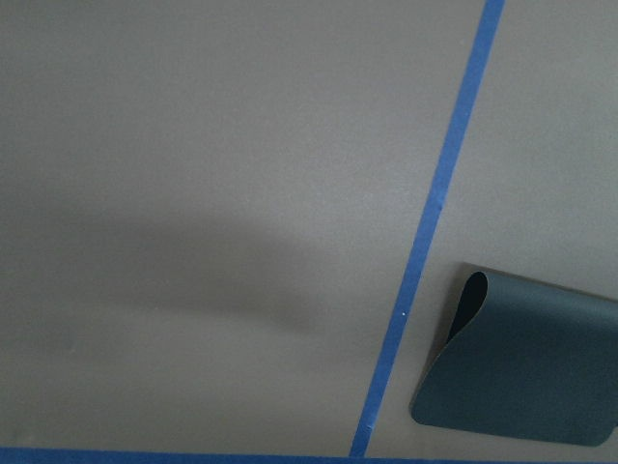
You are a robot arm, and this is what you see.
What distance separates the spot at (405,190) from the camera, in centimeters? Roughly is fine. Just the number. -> 23
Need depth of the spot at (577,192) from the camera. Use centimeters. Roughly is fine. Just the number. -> 26
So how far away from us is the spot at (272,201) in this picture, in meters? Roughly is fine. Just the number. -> 0.21
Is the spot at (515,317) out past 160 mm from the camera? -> yes
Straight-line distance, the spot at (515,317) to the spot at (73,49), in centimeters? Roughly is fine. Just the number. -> 26
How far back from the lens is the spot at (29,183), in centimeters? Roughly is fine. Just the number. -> 18
